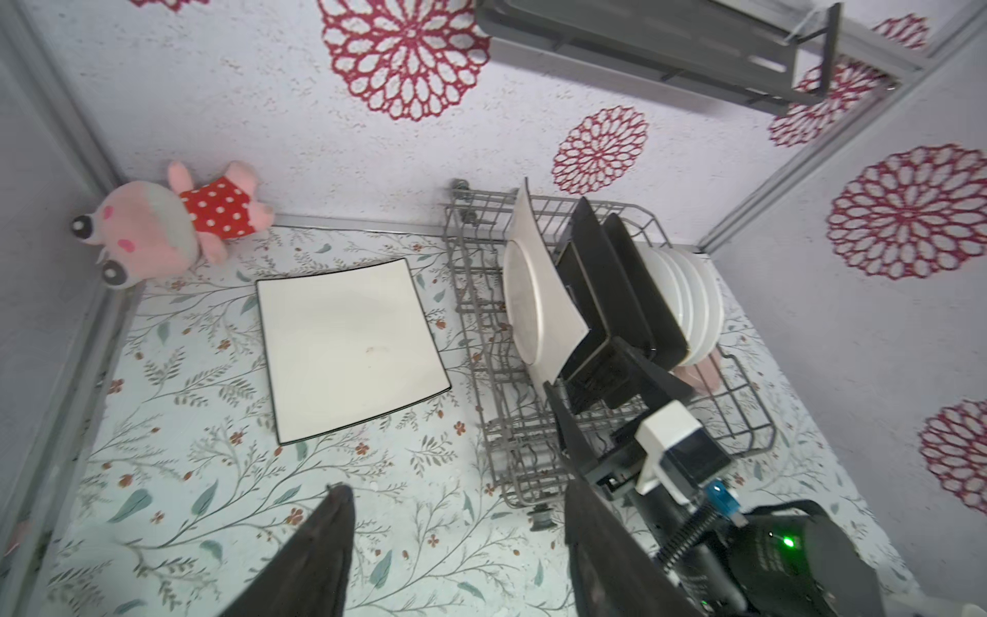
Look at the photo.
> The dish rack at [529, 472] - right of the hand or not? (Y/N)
Y
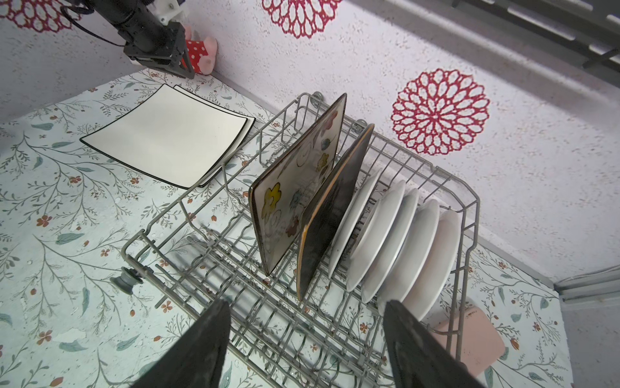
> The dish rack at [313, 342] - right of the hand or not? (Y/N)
Y
